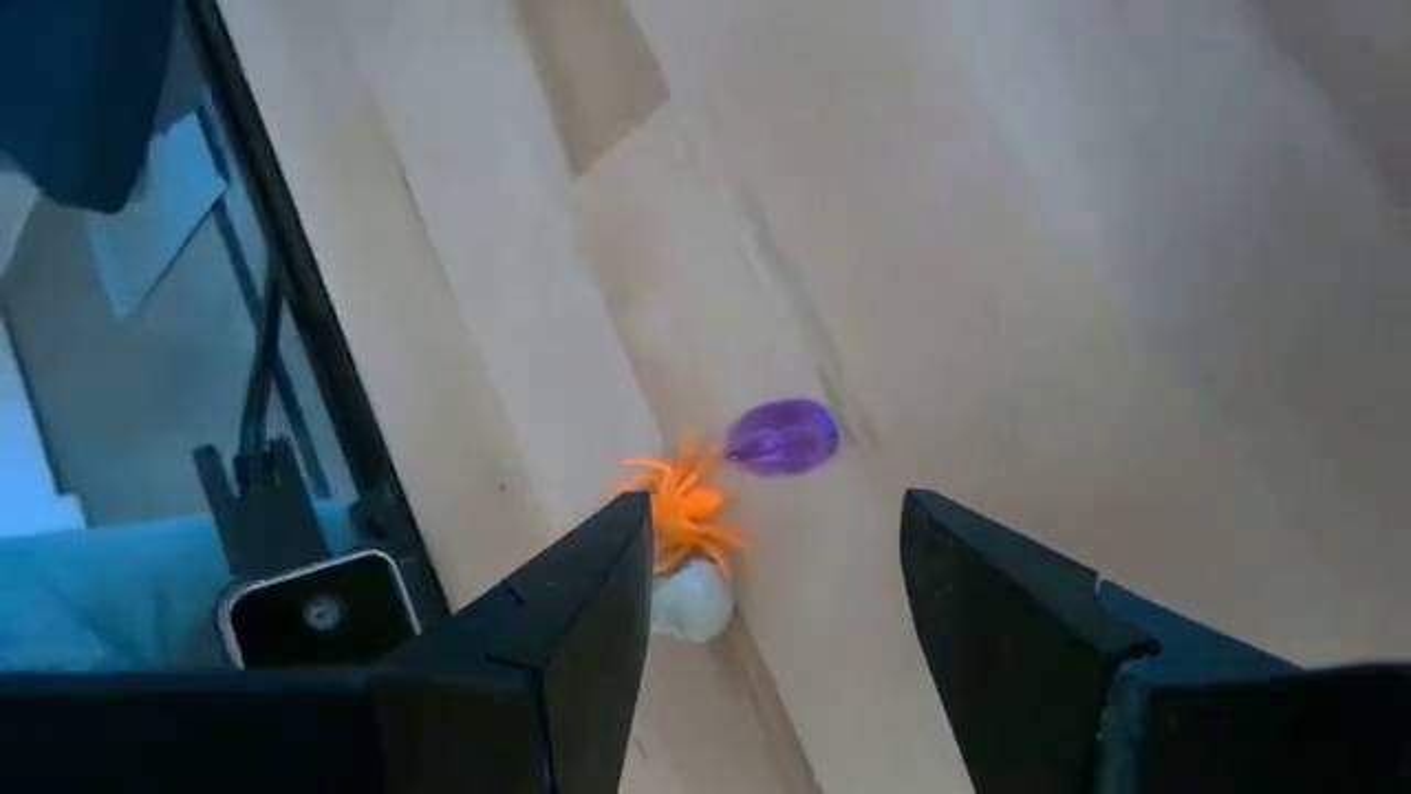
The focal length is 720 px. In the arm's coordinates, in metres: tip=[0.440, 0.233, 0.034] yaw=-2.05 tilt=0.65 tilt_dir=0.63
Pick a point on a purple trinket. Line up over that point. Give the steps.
Purple trinket: at (781, 442)
Where the gripper would land: (872, 485)
Error right in the image ≈ -0.018 m
Error up in the image ≈ 0.007 m
Image right, in the arm's axes = (cos(yaw), sin(yaw)) = (cos(-2.05), sin(-2.05)) = (-0.461, -0.887)
Image up, in the arm's axes = (-sin(yaw), cos(yaw)) = (0.887, -0.461)
Move = error right * image right + error up * image up = -0.018 * (-0.461, -0.887) + 0.007 * (0.887, -0.461) = (0.015, 0.013) m
New position = tip + move = (0.440, 0.233) + (0.015, 0.013) = (0.455, 0.246) m
Length of the move = sqrt(0.015^2 + 0.013^2) = 0.01985 m
Lined up to begin with (within 0.02 m)? 0.01985 < 0.02, so yes
